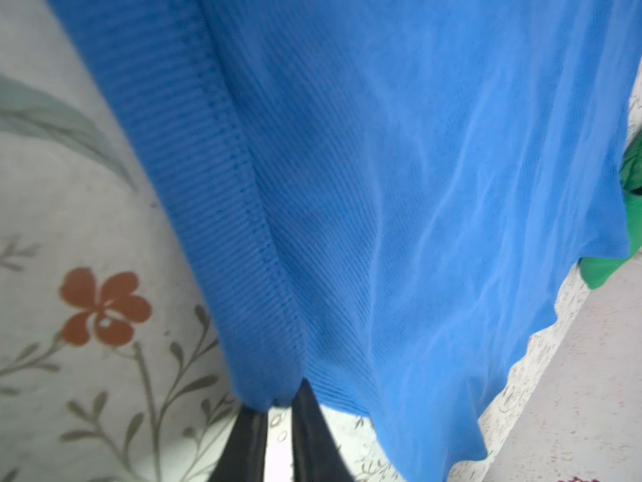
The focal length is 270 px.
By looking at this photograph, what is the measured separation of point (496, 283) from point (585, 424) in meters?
0.65

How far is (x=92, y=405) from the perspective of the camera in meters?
0.06

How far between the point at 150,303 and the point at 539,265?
0.955 feet

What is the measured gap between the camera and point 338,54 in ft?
0.22

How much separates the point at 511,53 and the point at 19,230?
16.2 cm

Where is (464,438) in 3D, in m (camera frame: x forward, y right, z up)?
(0.276, 0.131, -0.172)

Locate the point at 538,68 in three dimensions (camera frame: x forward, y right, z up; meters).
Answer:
(0.137, 0.096, 0.072)

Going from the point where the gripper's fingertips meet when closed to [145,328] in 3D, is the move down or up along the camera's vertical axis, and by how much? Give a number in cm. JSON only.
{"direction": "up", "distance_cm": 3.0}

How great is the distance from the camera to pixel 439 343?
16.7 cm

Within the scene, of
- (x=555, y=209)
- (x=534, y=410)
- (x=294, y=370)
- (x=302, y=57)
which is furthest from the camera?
(x=534, y=410)

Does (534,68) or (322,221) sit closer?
(322,221)

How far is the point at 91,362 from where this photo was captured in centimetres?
5.6

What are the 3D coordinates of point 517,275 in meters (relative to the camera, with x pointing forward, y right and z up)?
(0.219, 0.140, -0.023)

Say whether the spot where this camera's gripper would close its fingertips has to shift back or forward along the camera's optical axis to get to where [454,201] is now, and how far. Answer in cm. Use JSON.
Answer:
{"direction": "forward", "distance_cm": 2.9}

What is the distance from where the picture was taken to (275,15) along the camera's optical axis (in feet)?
0.19

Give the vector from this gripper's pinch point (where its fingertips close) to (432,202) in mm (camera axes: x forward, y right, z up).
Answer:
(18, 56, 64)

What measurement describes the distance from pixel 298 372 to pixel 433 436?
0.19 meters

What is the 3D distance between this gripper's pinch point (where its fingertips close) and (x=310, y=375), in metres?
0.01

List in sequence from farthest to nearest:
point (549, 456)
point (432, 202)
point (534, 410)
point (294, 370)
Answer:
point (534, 410) > point (549, 456) > point (432, 202) > point (294, 370)

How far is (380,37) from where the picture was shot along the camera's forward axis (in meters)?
0.07

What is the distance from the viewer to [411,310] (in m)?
0.13

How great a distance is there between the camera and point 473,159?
12.2 cm

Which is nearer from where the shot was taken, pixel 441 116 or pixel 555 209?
pixel 441 116

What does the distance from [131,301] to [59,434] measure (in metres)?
0.03

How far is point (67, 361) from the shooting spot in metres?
0.05

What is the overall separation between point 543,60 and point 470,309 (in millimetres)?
123
